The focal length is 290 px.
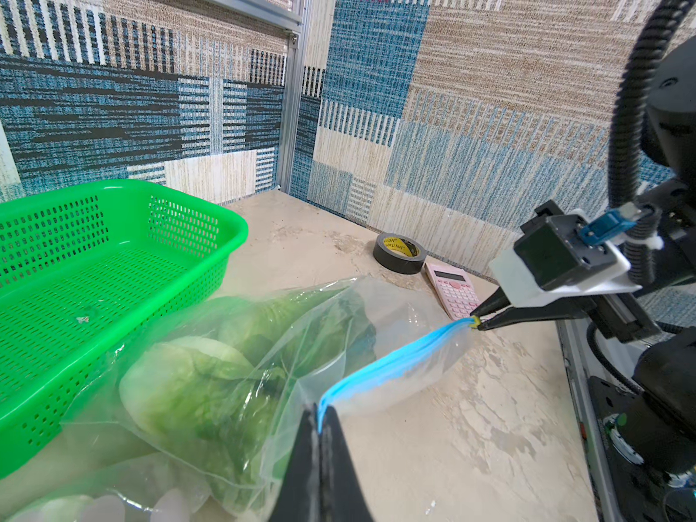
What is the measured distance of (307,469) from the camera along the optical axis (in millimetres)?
69

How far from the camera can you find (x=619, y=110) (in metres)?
0.145

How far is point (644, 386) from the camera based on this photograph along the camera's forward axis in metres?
0.357

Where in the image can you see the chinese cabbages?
(187, 383)

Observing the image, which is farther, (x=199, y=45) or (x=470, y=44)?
(x=470, y=44)

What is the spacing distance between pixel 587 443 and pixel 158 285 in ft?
1.892

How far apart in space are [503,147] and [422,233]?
0.230m

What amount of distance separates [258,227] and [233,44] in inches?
13.60

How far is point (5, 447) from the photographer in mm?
183

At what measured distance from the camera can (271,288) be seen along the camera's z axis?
0.459 meters

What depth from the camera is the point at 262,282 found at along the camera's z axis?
46.4cm

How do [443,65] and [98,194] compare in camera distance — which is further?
[443,65]

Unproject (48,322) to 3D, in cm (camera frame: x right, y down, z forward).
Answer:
(-34.0, 6.6, 30.2)

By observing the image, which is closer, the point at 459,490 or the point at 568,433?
the point at 459,490

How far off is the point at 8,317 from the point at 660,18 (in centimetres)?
55.0

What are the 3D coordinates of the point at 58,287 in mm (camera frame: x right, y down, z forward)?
(-371, 32, 341)

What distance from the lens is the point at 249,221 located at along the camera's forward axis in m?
0.631

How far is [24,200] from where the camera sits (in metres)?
0.320
